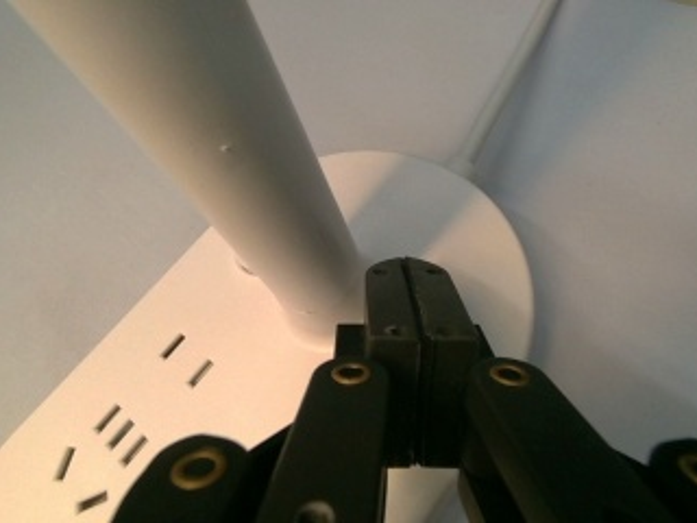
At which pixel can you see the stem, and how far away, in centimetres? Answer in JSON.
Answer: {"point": [210, 142], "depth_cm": 6.1}
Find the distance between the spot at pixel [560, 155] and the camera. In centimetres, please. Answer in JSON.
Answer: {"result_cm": 16.2}
